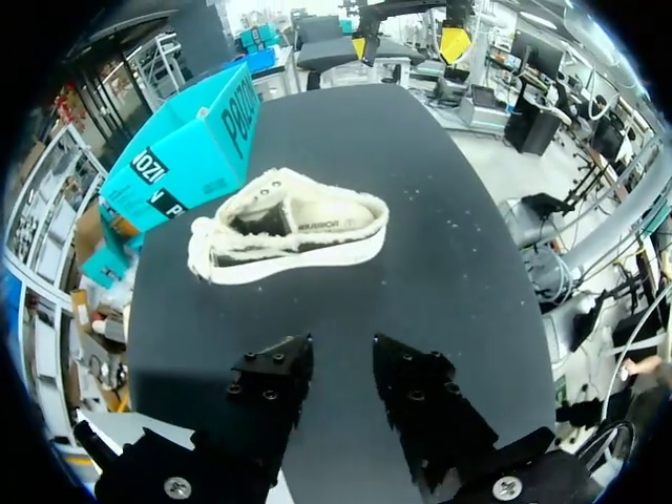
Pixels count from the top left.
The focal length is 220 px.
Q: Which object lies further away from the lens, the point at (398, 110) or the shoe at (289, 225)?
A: The point at (398, 110), it's more distant.
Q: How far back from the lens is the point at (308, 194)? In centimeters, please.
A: 24.2 cm or so.
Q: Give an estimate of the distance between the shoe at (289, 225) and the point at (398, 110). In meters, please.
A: Straight line: 0.421 m.
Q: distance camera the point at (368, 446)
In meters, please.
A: Around 0.176 m.
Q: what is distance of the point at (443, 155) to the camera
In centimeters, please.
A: Depth: 34.8 cm.
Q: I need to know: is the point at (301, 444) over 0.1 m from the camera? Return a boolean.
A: True
